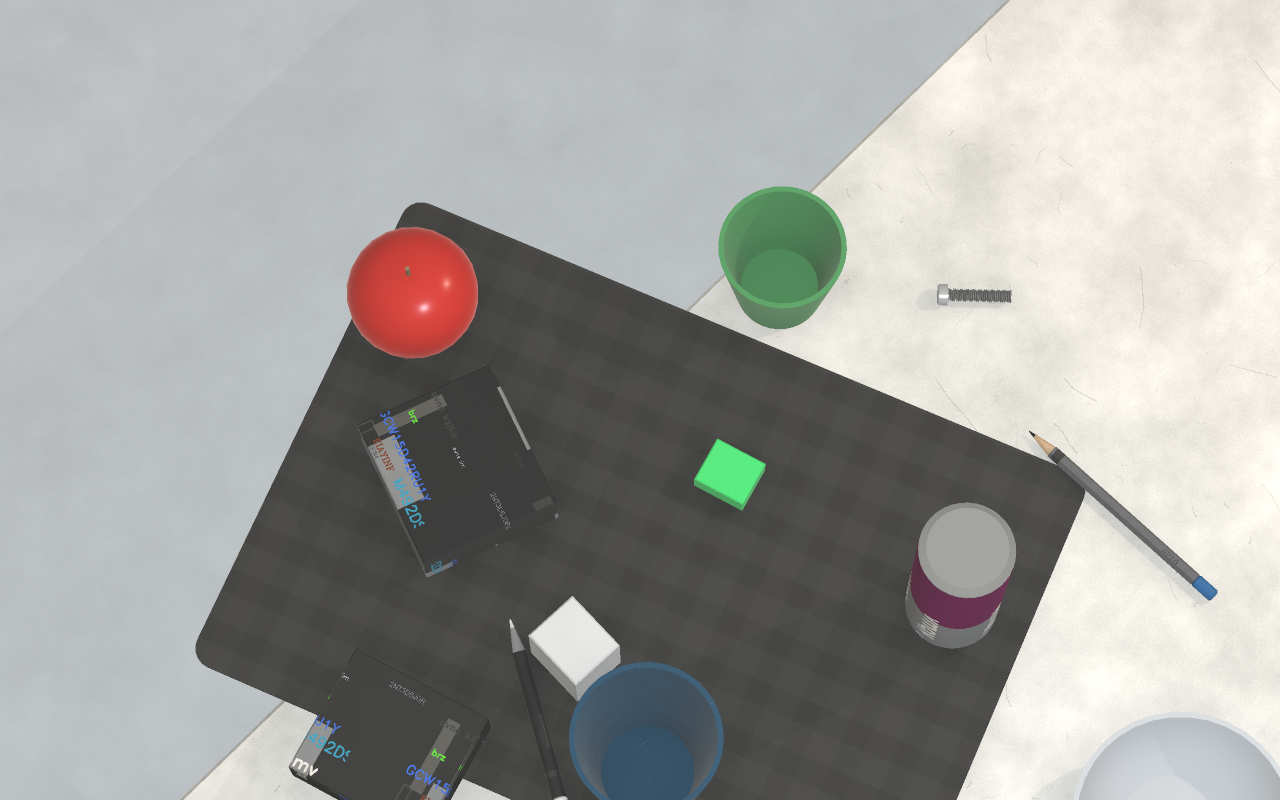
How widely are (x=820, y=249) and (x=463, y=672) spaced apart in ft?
1.05

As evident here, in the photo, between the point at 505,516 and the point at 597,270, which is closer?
the point at 505,516

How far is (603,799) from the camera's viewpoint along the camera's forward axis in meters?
2.10

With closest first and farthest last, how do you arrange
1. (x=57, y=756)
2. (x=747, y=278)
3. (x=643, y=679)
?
(x=643, y=679) < (x=747, y=278) < (x=57, y=756)

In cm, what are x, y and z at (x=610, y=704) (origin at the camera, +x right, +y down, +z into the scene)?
(-1.6, 16.8, 215.2)

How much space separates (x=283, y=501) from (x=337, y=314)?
2.855 feet

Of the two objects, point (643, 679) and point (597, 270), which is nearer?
point (643, 679)

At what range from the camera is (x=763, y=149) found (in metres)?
3.15

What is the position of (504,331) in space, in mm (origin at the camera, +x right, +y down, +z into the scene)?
(-79, -40, 2277)

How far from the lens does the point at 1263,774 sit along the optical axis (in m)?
2.17

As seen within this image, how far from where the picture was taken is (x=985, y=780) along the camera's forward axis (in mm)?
2202

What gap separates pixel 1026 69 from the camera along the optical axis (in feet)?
7.62

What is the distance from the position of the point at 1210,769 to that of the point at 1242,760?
0.069 ft

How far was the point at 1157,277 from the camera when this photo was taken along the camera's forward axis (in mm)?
2285

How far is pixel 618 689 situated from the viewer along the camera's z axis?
7.015 feet

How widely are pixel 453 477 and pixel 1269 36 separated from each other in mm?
560

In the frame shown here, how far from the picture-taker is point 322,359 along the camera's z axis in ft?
10.17
